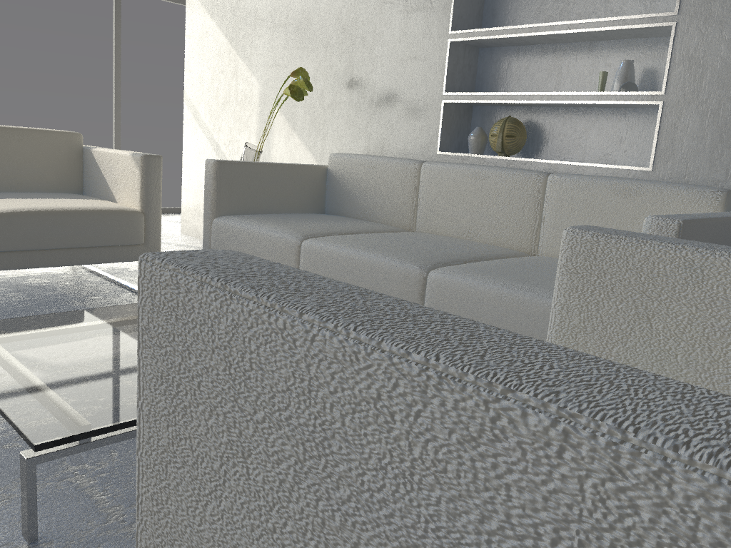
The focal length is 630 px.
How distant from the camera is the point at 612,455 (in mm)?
230

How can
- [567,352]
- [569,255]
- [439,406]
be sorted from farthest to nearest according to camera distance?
1. [569,255]
2. [567,352]
3. [439,406]

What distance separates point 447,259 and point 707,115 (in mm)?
966

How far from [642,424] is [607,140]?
8.07 ft

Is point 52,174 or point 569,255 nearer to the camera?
point 569,255

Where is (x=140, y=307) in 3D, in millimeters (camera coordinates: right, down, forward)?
(-173, 26, 487)

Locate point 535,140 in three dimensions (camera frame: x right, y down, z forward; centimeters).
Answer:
(72, -57, 269)

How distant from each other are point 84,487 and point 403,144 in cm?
211

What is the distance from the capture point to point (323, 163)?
131 inches

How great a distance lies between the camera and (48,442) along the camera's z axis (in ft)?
3.29

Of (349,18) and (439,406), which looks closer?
(439,406)

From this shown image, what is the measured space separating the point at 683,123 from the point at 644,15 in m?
0.40

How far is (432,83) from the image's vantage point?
2.78 m

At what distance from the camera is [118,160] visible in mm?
2706

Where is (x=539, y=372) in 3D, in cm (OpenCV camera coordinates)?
(8, 4, 28)

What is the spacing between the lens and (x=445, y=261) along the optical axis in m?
1.91

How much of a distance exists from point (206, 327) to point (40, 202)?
2.35 m

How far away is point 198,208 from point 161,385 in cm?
392

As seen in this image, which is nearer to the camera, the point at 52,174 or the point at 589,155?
the point at 589,155

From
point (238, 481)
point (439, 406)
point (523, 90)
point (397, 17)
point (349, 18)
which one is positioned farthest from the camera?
point (349, 18)

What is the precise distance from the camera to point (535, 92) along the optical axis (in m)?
2.43

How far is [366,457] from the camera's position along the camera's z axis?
32 centimetres

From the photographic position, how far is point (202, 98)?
409 centimetres
